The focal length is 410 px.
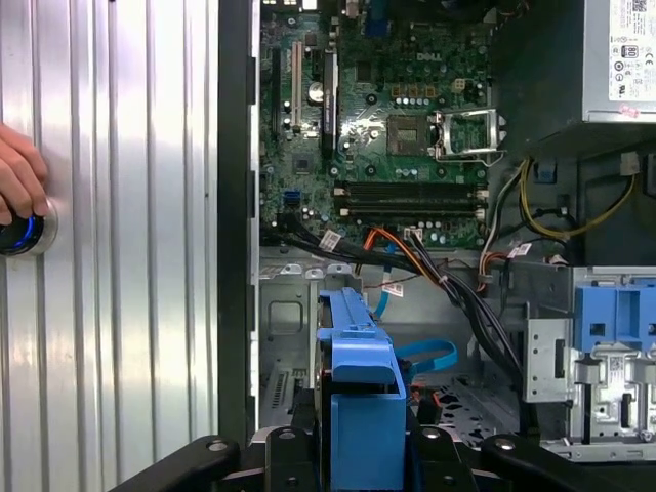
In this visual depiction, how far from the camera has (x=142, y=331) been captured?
0.439 metres

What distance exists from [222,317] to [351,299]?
0.376 ft

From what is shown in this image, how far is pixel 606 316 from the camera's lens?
28.2 cm

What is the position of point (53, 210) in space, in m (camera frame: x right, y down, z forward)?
(-0.289, -0.043, 0.429)

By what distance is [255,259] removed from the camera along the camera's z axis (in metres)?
0.273

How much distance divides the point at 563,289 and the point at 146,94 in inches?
17.41

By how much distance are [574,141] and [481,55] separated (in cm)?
14.9

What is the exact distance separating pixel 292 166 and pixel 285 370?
21.5 cm

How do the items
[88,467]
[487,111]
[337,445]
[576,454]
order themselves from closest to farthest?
[337,445], [576,454], [487,111], [88,467]

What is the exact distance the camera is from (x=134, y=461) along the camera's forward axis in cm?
44.1

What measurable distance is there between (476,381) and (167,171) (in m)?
0.407

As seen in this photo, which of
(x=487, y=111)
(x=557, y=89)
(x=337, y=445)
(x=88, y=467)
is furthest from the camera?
(x=88, y=467)

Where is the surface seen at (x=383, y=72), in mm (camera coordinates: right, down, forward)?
(61, -187, 426)

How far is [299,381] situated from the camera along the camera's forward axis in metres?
0.404

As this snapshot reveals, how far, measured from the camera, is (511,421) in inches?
13.58

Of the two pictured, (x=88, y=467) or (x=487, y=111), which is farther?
(x=88, y=467)

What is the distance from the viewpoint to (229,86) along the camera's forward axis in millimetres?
265

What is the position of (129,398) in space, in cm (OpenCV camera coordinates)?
(-21.4, 16.1, 44.0)

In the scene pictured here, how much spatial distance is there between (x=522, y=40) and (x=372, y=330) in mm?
364

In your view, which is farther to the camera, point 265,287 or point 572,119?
point 265,287

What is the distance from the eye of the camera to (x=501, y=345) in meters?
0.340

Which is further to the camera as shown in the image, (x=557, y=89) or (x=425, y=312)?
(x=425, y=312)

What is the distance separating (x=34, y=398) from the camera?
0.433 metres
